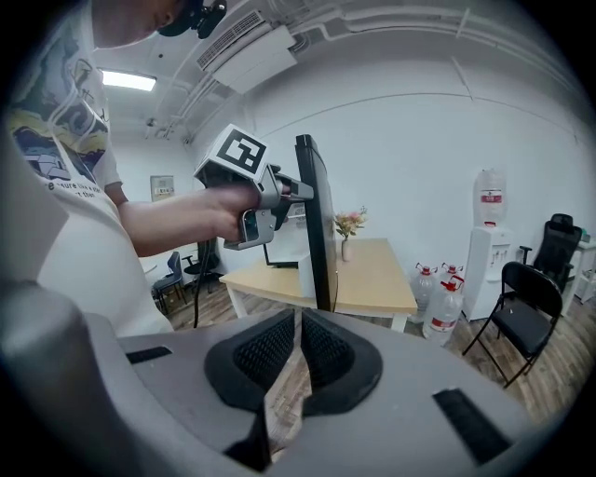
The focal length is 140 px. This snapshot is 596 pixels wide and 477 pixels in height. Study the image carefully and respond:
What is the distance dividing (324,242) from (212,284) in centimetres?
274.1

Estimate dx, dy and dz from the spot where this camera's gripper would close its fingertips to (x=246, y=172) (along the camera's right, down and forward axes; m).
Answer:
(-0.056, -0.133, 0.048)

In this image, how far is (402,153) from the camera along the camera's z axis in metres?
0.983

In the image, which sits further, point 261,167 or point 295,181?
point 295,181

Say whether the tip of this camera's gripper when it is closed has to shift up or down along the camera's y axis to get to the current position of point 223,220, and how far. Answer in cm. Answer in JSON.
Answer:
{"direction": "up", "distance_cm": 7.8}

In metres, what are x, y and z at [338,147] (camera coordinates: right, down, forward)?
(0.391, -0.911, 1.230)

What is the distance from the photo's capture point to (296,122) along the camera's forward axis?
4.418 ft

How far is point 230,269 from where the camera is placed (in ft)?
7.886

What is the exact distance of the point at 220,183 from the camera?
0.557 ft

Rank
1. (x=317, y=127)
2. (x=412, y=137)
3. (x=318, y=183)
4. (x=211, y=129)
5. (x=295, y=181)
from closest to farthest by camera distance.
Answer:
1. (x=295, y=181)
2. (x=318, y=183)
3. (x=412, y=137)
4. (x=317, y=127)
5. (x=211, y=129)

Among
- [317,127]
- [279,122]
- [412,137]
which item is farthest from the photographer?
[279,122]

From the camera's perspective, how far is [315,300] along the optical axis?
0.517 m

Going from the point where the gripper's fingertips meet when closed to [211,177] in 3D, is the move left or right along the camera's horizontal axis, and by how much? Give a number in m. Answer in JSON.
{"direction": "left", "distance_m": 0.111}

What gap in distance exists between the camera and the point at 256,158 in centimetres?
16.3

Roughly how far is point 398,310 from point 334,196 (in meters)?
1.180

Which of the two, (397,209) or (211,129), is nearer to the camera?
(397,209)

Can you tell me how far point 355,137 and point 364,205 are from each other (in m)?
0.676

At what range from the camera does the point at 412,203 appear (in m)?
1.043

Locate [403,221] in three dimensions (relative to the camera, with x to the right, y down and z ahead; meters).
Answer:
(0.949, -0.166, 1.106)

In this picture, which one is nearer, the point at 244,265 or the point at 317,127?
the point at 317,127

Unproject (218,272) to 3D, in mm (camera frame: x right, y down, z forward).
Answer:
(-1655, 677, 2640)

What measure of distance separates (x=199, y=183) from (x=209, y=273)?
5.786 feet

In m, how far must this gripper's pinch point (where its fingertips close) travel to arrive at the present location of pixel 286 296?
0.508

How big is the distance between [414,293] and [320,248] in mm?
1311

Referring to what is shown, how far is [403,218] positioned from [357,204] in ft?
1.480

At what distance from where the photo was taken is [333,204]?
1374 mm

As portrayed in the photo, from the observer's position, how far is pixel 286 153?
1487mm
